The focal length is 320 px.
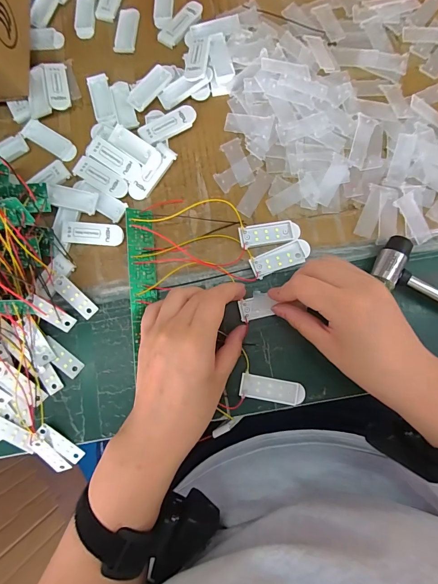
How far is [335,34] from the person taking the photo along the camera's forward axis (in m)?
0.329

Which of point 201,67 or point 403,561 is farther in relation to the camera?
point 201,67

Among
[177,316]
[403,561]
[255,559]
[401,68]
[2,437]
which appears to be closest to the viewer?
[403,561]

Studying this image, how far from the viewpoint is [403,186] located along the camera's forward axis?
1.002 ft

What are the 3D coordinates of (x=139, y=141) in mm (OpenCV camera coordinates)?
(-76, -144, 309)

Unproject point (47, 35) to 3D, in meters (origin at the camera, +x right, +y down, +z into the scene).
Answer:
(-0.181, -0.270, 0.341)

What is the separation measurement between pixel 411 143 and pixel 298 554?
339 millimetres

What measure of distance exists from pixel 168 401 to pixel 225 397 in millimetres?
77

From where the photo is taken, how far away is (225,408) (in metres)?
0.290

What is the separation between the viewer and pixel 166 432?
0.229 meters

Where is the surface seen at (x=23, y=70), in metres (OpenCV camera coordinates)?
(-0.191, -0.216, 0.317)

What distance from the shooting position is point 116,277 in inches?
12.21

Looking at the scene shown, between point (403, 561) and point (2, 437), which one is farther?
point (2, 437)

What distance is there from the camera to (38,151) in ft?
1.066

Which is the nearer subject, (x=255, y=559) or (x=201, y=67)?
(x=255, y=559)

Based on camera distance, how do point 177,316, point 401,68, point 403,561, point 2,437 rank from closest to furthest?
point 403,561
point 177,316
point 2,437
point 401,68

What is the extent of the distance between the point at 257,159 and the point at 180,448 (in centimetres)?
26.4

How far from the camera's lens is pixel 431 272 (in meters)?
0.302

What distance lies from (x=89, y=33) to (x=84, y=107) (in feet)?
0.283

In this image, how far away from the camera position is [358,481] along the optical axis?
0.975ft

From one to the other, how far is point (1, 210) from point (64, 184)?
8.9 centimetres

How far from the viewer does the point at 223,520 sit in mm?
282
